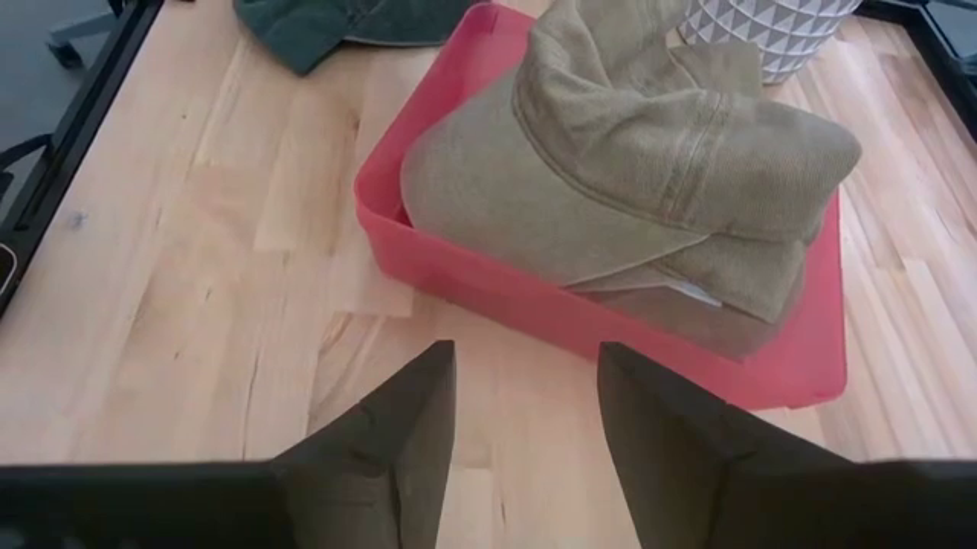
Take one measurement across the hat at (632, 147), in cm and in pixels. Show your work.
True size ≈ 16.9 cm
Edges: (486, 89), (819, 222)
Apparent size = √((819 − 486)² + (222 − 89)²) = 359 px
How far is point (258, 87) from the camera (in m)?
0.344
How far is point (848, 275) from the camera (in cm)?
36.1
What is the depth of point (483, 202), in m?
0.242
